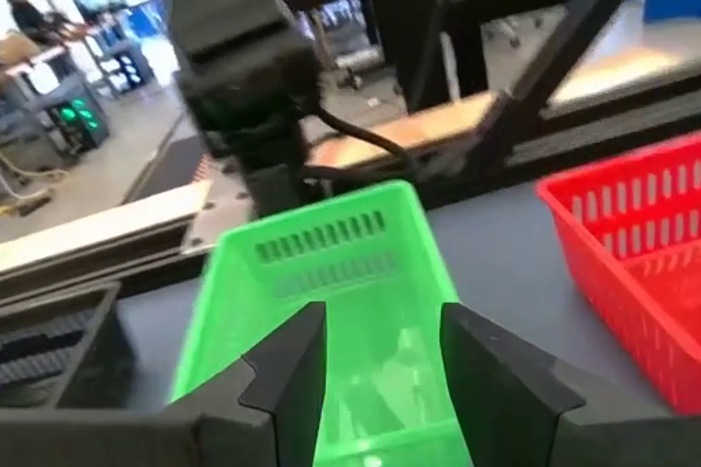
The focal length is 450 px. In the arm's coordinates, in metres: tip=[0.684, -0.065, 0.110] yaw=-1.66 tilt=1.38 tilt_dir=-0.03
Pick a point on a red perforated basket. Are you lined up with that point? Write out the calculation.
Red perforated basket: at (686, 260)
Spot straight below the gripper: (421, 447)
Offset right in the picture ≈ 0.144 m
Offset up in the picture ≈ 0.101 m
Picture right, in the arm's axes = (cos(yaw), sin(yaw)) = (cos(-1.66), sin(-1.66)) = (-0.089, -0.996)
Picture up, in the arm's axes = (-sin(yaw), cos(yaw)) = (0.996, -0.089)
Move = offset right × picture right + offset up × picture up = 0.144 × (-0.089, -0.996) + 0.101 × (0.996, -0.089) = (0.088, -0.152) m
Target = tip + move = (0.684, -0.065) + (0.088, -0.152) = (0.772, -0.217) m
Length of the move = √(0.088² + (-0.152)²) = 0.176 m
Lined up (within 0.02 m)? 0.176 ≥ 0.02, so no
